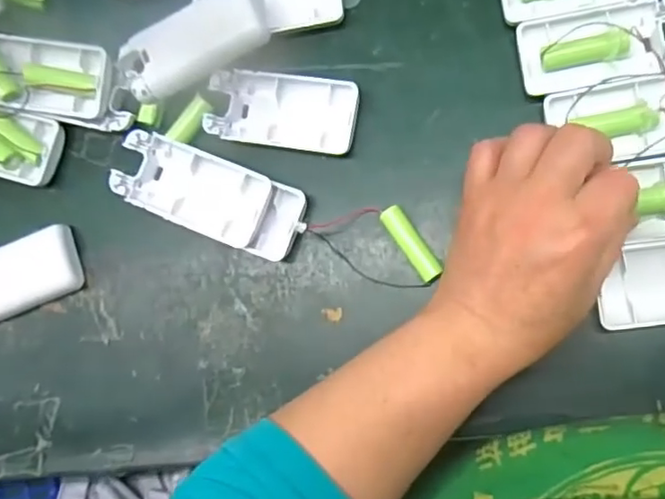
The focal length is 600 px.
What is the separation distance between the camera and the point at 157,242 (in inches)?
15.41

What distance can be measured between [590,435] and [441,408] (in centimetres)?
7.5

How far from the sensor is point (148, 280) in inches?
15.44

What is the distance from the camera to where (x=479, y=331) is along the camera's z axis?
11.42 inches

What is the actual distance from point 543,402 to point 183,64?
0.981ft

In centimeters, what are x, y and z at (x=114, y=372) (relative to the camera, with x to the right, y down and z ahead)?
(-13.7, 7.8, 39.3)

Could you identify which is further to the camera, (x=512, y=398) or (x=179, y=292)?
(x=179, y=292)

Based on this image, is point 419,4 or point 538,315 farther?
point 419,4

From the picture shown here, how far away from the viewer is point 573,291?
273 mm

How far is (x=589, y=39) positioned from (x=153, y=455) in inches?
14.12

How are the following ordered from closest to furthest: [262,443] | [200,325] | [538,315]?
1. [538,315]
2. [262,443]
3. [200,325]

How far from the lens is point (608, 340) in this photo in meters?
0.334

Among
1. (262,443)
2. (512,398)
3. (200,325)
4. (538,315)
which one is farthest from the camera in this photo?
(200,325)

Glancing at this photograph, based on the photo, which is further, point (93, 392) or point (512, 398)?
point (93, 392)

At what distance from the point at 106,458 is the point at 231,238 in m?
0.163

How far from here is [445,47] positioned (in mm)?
365

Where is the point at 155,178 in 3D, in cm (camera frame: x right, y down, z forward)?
(-10.8, -4.4, 37.9)

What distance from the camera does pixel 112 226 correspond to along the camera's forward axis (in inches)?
15.79

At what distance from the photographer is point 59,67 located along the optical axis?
394 mm

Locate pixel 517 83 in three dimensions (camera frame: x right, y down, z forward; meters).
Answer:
(0.110, -0.099, 0.349)

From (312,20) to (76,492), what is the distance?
3.164 feet

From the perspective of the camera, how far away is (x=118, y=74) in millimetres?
398

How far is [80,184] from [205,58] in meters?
0.117
